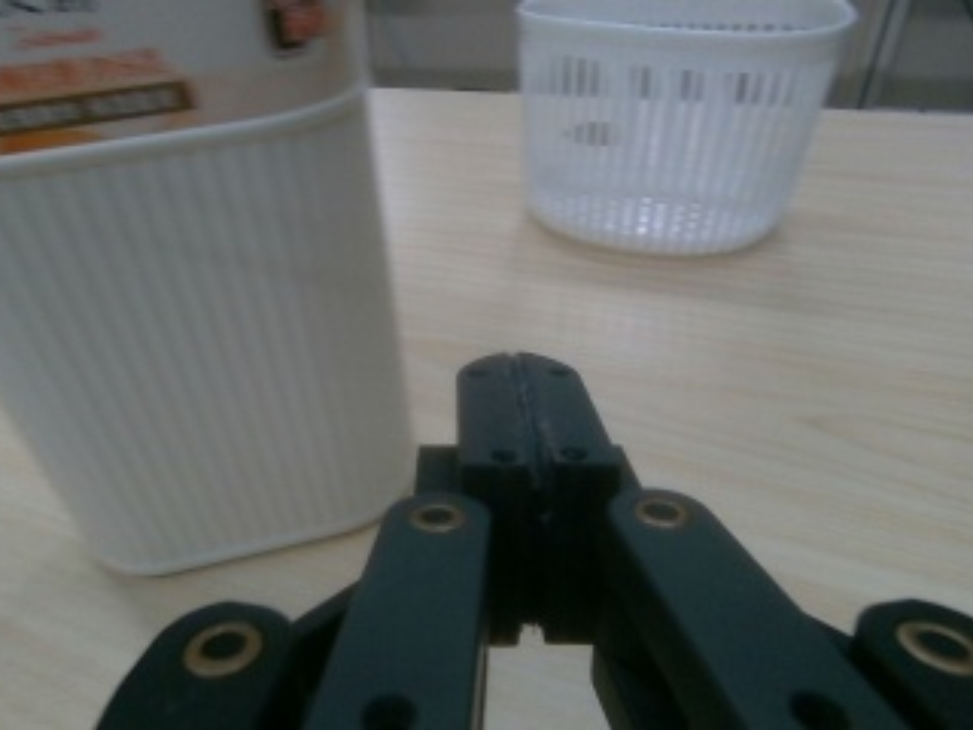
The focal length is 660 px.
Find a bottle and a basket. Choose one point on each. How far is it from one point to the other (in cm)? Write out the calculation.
Bottle: at (144, 290), depth ≈ 13.4 cm
Basket: at (673, 129), depth ≈ 26.6 cm
Gap across the image ≈ 17.2 cm
Depth gap = 26.6 − 13.4 = 13.2 cm
Straight-line distance = √(gap across the image² + depth gap²) = √(17.2² + 13.2²) = 21.7 cm
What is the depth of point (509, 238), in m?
0.332
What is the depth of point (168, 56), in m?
0.112
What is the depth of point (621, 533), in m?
0.068
